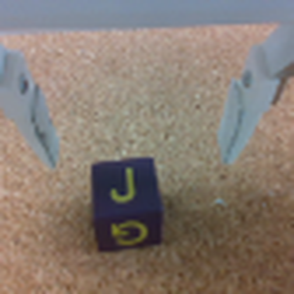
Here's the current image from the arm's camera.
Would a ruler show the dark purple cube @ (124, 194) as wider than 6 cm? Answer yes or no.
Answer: no
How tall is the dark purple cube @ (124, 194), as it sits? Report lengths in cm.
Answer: 3.5 cm
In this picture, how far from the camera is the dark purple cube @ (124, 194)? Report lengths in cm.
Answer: 18.6 cm
